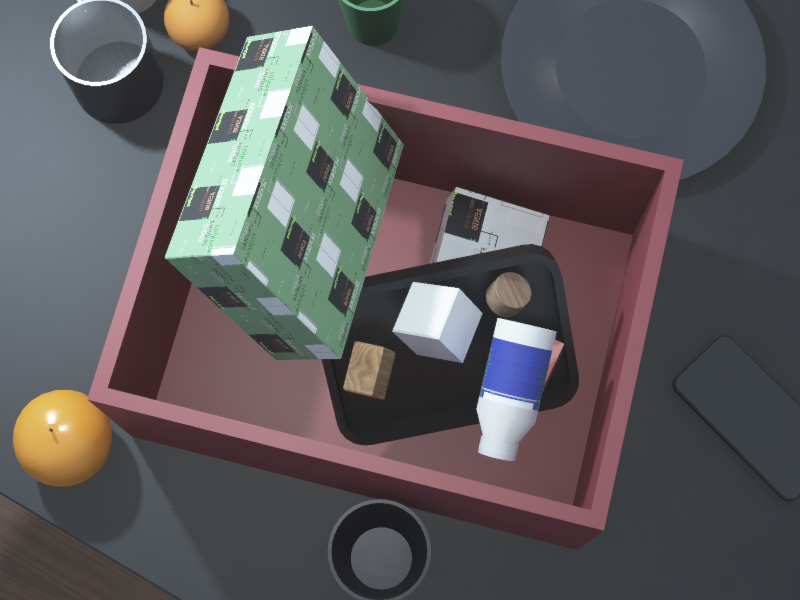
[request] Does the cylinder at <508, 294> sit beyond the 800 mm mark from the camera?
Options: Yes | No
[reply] Yes
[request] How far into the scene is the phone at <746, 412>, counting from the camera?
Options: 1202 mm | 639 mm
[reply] 1202 mm
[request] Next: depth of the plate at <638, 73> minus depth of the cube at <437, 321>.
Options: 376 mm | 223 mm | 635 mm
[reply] 223 mm
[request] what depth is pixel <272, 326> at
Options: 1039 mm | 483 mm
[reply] 1039 mm
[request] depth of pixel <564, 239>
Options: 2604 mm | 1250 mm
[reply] 1250 mm
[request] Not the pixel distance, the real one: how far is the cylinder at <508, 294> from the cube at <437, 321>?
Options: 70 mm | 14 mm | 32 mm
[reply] 70 mm
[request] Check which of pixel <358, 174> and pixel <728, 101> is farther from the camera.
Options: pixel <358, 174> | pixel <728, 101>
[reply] pixel <728, 101>
